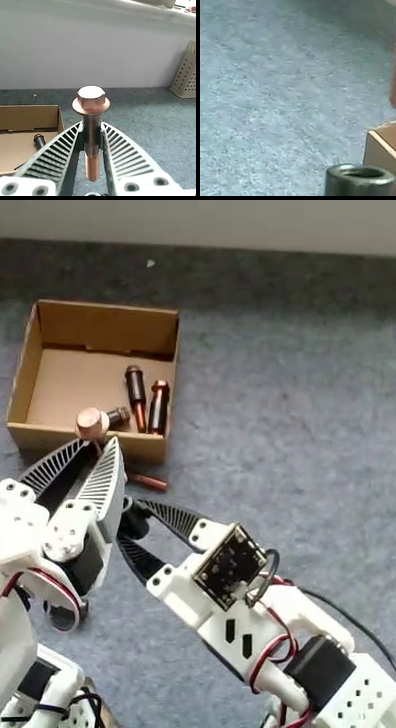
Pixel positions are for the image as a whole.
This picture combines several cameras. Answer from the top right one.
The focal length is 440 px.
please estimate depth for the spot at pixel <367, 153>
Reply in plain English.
Seen from the camera, the spot at pixel <367, 153> lies at a depth of 317 mm.

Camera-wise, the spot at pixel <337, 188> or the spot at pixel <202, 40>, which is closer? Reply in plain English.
Comparing the spot at pixel <337, 188> with the spot at pixel <202, 40>, the nearer to the camera is the spot at pixel <337, 188>.

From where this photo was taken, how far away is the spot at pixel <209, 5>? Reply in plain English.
The estimated depth of the spot at pixel <209, 5> from the camera is 633 mm.

